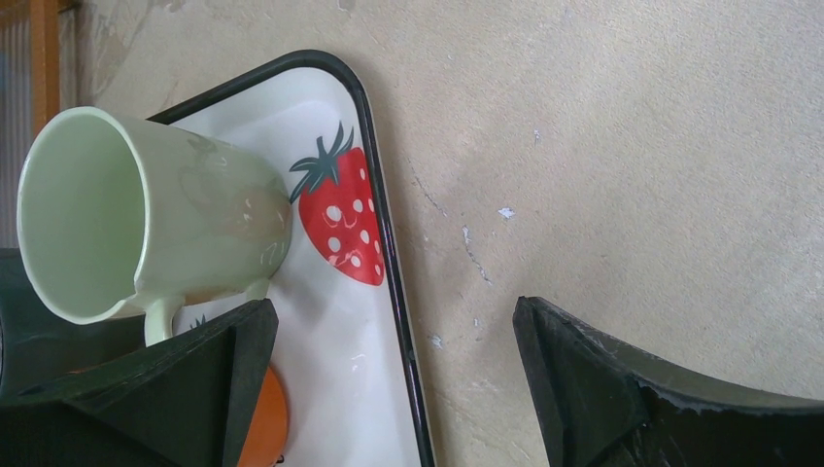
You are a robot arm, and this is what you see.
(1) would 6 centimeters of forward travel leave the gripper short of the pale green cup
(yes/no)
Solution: No.
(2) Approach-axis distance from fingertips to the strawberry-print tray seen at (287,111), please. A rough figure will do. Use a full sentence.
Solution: The axial distance from the jaws to the strawberry-print tray is 13 centimeters.
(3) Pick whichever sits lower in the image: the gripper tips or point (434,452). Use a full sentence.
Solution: Point (434,452) is lower in the image.
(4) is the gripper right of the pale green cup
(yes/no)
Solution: Yes.
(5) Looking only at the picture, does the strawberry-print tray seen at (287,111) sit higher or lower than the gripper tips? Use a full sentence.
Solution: In the picture, the strawberry-print tray seen at (287,111) appears higher than the gripper tips.
